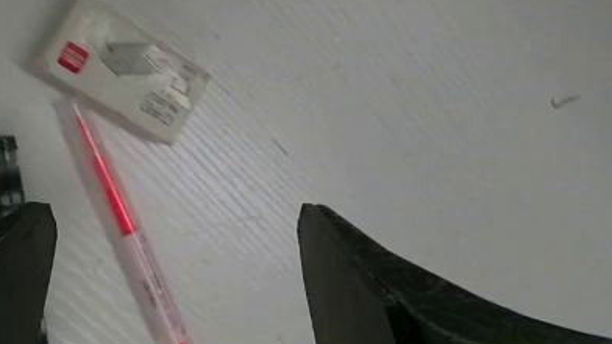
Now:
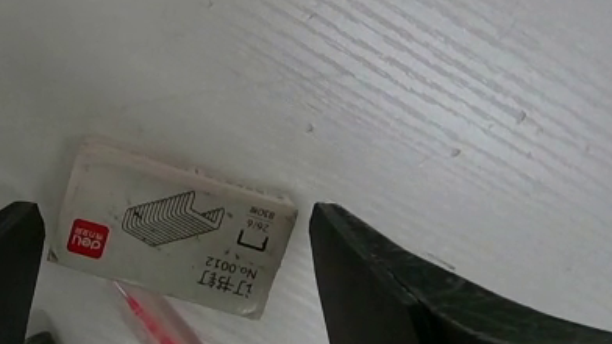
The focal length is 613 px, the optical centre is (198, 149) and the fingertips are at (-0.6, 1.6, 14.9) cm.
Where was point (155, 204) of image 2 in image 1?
[124, 46]
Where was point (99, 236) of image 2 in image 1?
[81, 58]
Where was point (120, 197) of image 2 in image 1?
[102, 34]
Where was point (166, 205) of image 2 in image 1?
[131, 48]
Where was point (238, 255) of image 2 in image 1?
[169, 95]
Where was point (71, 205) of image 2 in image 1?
[66, 30]
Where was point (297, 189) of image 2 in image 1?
[207, 66]
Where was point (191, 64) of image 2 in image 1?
out of view
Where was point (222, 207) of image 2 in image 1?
[166, 59]
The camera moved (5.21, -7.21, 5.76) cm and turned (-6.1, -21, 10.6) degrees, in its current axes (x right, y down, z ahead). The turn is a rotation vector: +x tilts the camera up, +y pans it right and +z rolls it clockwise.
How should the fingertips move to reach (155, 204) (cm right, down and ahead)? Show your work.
Same point in image 1: (124, 46)
Lens distortion: small
Without the rotation = (124, 46) rotated by (6.1, 21, -10.6) degrees = (327, -31)
Shift in y = -31 - 204 = -235 px
Pixels from centre = -31 - 149 = -180 px
Depth = (focal length * move down - pixels from centre * move ahead) / shift = (613 * (-7.21) - (-180) * 5.76) / (-235) = (-4419.73 - (-1036.8)) / (-235) = -3382.93 / (-235) = 14.4 cm
Right of the camera = (x - centre x) * depth / focal length = (155 - 198) * 14.4 / 613 = -1.0 cm
Down from the camera = (y - centre y) * depth / focal length = (204 - 149) * 14.4 / 613 = 1.3 cm
Offset = (right, down, depth) - fingertips = (-1.0, 1.3, 14.4) - (-0.6, 1.6, 14.9) = (-0.4, -0.3, -0.5) cm
Between the fingers? yes
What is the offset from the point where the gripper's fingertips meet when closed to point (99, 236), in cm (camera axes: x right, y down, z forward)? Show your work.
Same point in image 1: (81, 58)
Lens distortion: small
Without the rotation = (81, 58) rotated by (6.1, 21, -10.6) degrees = (286, -7)
Shift in y = -7 - 236 = -243 px
Pixels from centre = -7 - 149 = -156 px
Depth = (focal length * move down - pixels from centre * move ahead) / shift = (613 * (-7.21) - (-156) * 5.76) / (-243) = (-4419.73 - (-898.56)) / (-243) = -3521.17 / (-243) = 14.5 cm
Right of the camera = (x - centre x) * depth / focal length = (99 - 198) * 14.5 / 613 = -2.3 cm
Down from the camera = (y - centre y) * depth / focal length = (236 - 149) * 14.5 / 613 = 2.1 cm
Offset = (right, down, depth) - fingertips = (-2.3, 2.1, 14.5) - (-0.6, 1.6, 14.9) = (-1.7, 0.5, -0.4) cm
Between the fingers? yes
